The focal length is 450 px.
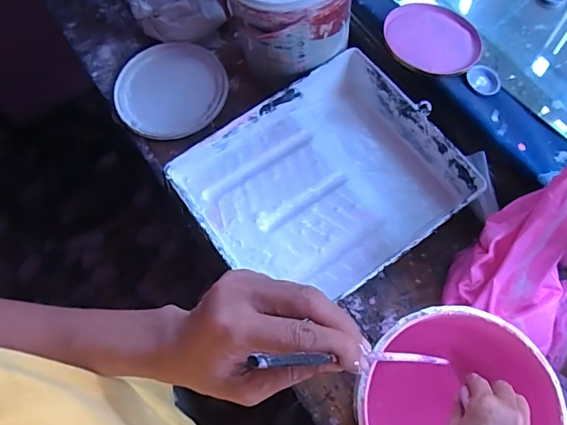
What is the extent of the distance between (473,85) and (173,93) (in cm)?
46.8

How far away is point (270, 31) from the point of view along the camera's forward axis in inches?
23.19

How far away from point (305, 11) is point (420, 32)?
0.727 feet

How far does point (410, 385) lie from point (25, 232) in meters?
1.325

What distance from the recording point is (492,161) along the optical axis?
609mm

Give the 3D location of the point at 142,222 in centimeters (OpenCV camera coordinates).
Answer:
(-46.5, 3.2, 151.9)

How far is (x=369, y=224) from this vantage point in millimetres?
615

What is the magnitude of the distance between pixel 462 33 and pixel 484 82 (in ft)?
0.306

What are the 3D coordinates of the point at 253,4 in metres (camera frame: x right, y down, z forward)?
(-0.035, -0.253, 0.550)

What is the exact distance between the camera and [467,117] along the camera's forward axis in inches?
24.30

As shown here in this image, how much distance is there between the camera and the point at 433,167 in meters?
0.636

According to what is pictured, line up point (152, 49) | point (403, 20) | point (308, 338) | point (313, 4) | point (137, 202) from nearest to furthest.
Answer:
point (308, 338) → point (313, 4) → point (403, 20) → point (152, 49) → point (137, 202)

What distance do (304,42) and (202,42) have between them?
0.808 feet

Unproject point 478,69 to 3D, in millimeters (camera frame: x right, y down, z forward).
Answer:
(290, -214, 649)

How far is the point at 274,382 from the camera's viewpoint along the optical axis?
0.832 feet

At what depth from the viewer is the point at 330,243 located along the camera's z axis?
60.4cm

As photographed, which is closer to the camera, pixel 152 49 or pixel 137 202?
pixel 152 49

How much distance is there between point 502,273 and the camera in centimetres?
54.3

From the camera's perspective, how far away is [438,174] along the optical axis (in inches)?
24.97

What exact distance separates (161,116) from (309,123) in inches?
9.41

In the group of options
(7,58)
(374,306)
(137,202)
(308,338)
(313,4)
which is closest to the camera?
(308,338)

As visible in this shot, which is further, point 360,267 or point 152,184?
point 152,184

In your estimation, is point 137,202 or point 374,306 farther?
point 137,202
